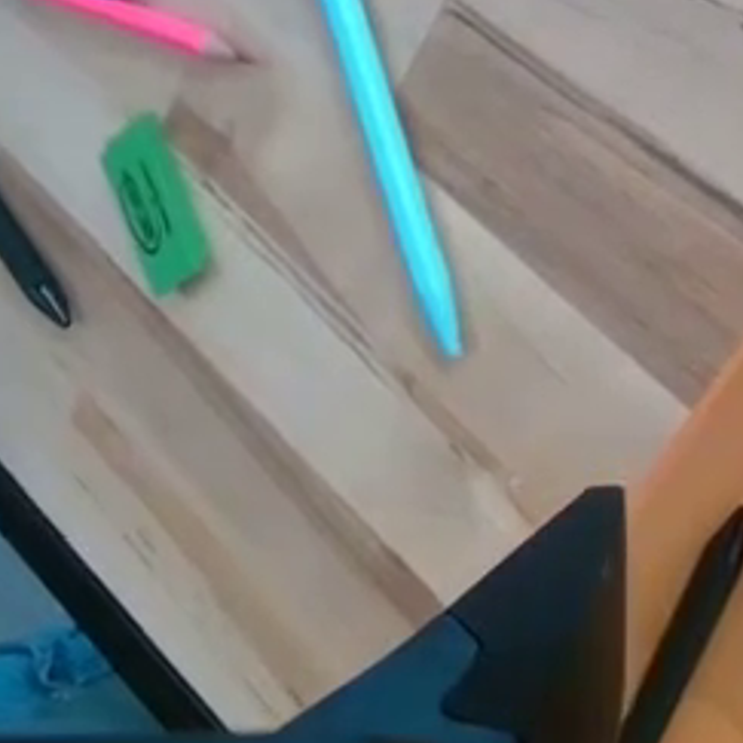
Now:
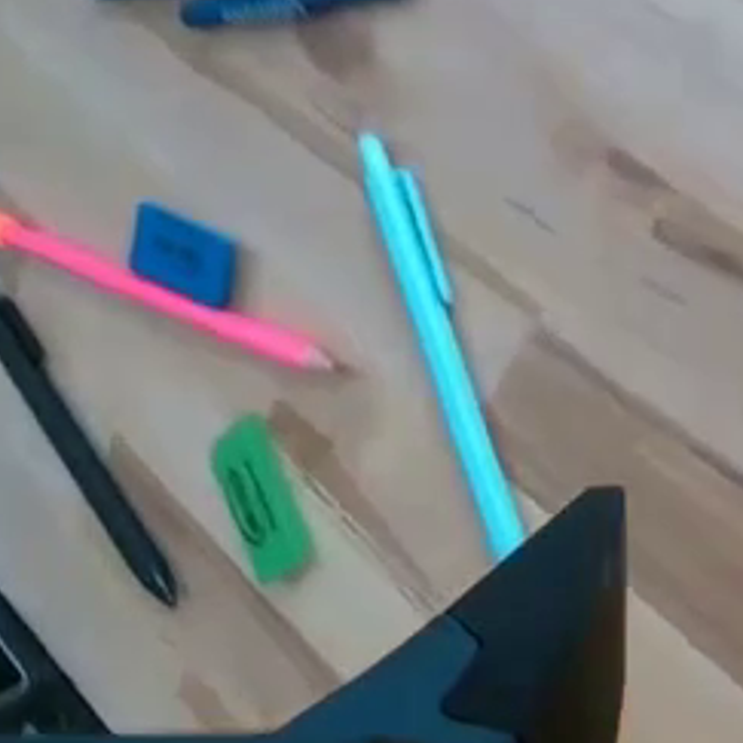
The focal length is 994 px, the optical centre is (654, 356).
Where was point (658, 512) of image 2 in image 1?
[569, 189]
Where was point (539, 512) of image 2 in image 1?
[453, 208]
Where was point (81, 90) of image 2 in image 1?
out of view
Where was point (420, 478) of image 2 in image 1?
[325, 173]
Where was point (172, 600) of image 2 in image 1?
[65, 320]
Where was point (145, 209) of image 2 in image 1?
out of view
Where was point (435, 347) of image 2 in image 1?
[342, 21]
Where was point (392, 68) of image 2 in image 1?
out of view
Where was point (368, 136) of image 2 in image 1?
out of view
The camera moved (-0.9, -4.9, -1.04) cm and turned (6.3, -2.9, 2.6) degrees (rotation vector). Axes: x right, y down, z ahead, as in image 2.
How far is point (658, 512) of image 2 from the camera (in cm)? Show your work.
Match in image 1: (569, 189)
Lens distortion: small
Without the rotation = (569, 189) rotated by (-6.3, 2.9, -2.6) degrees = (615, 303)
Shift in y = 303 − 512 = -209 px
Pixels from centre = 303 − 356 = -53 px
Depth = (focal length × move down − pixels from centre × move ahead) / shift = (994 × (-4.9) − (-53) × (-1.04)) / (-209) = (-4870.6 − 55.12) / (-209) = -4925.72 / (-209) = 23.6 cm
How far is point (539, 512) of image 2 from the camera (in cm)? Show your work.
Match in image 1: (453, 208)
Lens distortion: small
Without the rotation = (453, 208) rotated by (-6.3, 2.9, -2.6) degrees = (503, 327)
Shift in y = 327 − 512 = -185 px
Pixels from centre = 327 − 356 = -29 px
Depth = (focal length × move down − pixels from centre × move ahead) / shift = (994 × (-4.9) − (-29) × (-1.04)) / (-185) = (-4870.6 − 30.16) / (-185) = -4900.76 / (-185) = 26.5 cm
